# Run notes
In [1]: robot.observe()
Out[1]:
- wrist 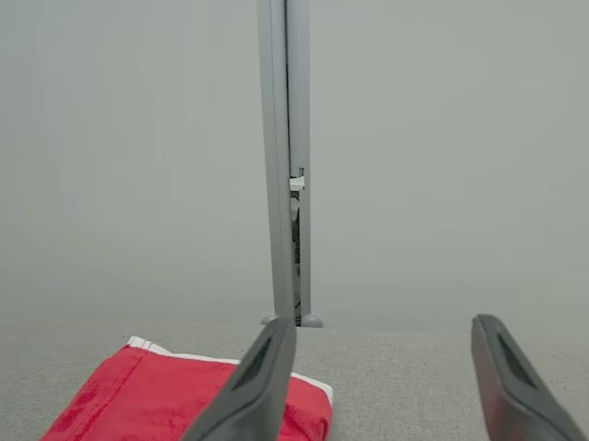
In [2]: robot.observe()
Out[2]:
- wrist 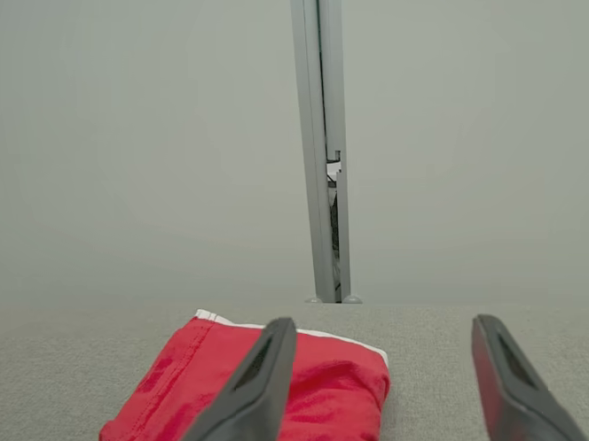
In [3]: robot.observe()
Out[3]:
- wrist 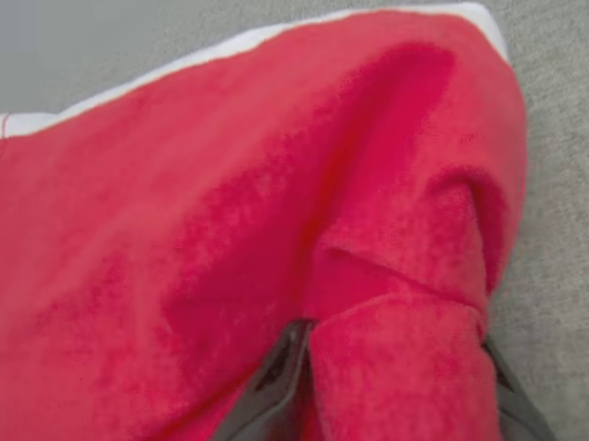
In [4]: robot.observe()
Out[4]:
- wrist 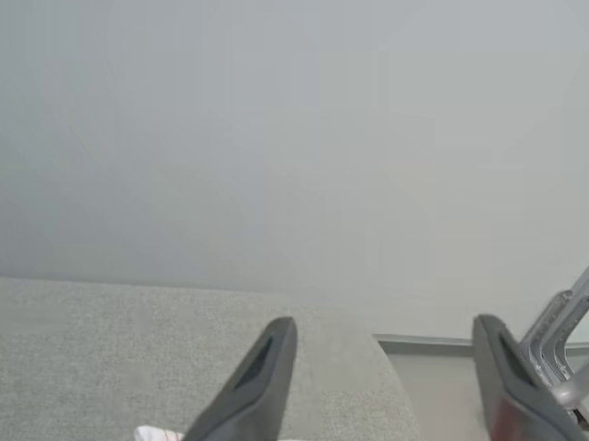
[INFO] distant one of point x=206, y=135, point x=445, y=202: Point x=445, y=202
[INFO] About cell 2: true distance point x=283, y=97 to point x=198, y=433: 67.7 centimetres
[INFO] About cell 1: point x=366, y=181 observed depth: 70.5 centimetres
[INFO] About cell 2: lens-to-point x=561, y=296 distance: 69.8 centimetres
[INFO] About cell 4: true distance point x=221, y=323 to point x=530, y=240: 60.0 centimetres
